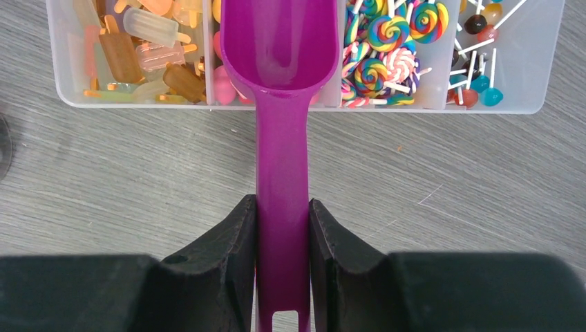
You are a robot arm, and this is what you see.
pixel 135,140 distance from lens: 21cm
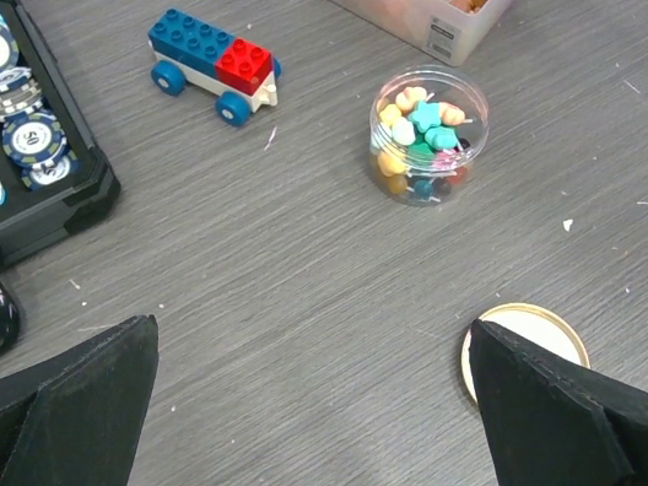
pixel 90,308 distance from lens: 37cm
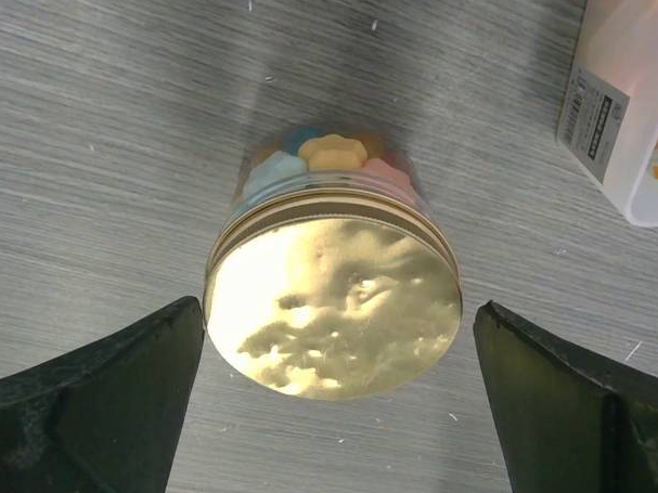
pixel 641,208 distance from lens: 15cm
